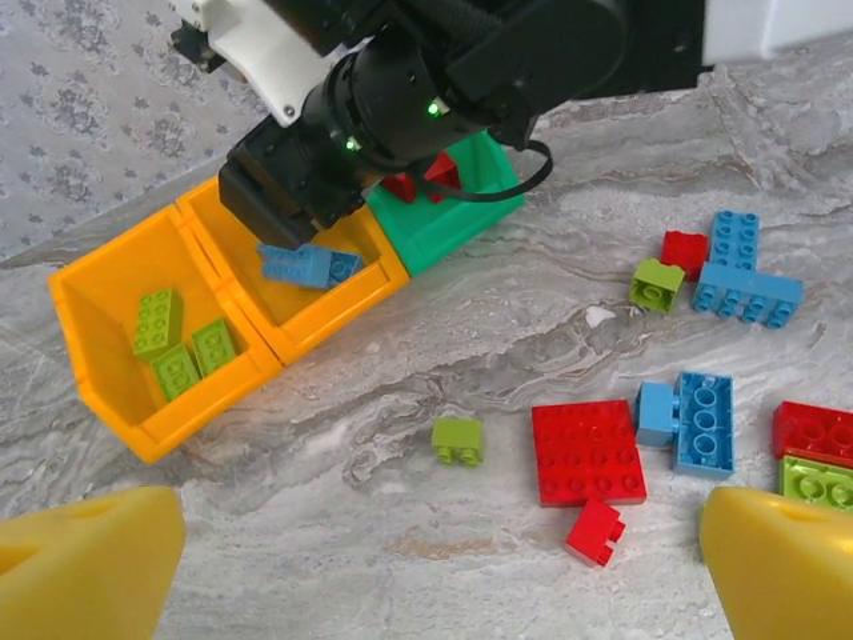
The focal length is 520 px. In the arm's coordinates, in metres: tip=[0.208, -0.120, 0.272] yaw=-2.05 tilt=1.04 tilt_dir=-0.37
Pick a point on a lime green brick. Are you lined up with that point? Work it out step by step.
Lime green brick: at (157, 316)
Where the gripper would land, going straight down: (523, 620)
Error right in the image ~ -0.297 m
Error up in the image ~ 0.234 m
Image right, in the arm's axes = (cos(yaw), sin(yaw)) = (cos(-2.05), sin(-2.05)) = (-0.461, -0.887)
Image up, in the arm's axes = (-sin(yaw), cos(yaw)) = (0.887, -0.461)
Move = error right * image right + error up * image up = -0.297 * (-0.461, -0.887) + 0.234 * (0.887, -0.461) = (0.344, 0.156) m
New position = tip + move = (0.208, -0.120) + (0.344, 0.156) = (0.552, 0.036) m
Length of the move = sqrt(0.344**2 + 0.156**2) = 0.378 m
Lined up (within 0.02 m)? 0.378 >= 0.02, so no
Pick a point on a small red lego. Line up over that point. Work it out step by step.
Small red lego: at (600, 526)
Where the gripper would land, going straight down: (523, 620)
Error right in the image ~ 0.050 m
Error up in the image ~ 0.045 m
Image right, in the arm's axes = (cos(yaw), sin(yaw)) = (cos(-2.05), sin(-2.05)) = (-0.461, -0.887)
Image up, in the arm's axes = (-sin(yaw), cos(yaw)) = (0.887, -0.461)
Move = error right * image right + error up * image up = 0.050 * (-0.461, -0.887) + 0.045 * (0.887, -0.461) = (0.017, -0.065) m
New position = tip + move = (0.208, -0.120) + (0.017, -0.065) = (0.225, -0.185) m
Length of the move = sqrt(0.017**2 + (-0.065)**2) = 0.067 m
Lined up to begin with (within 0.02 m)? 0.067 >= 0.02, so no
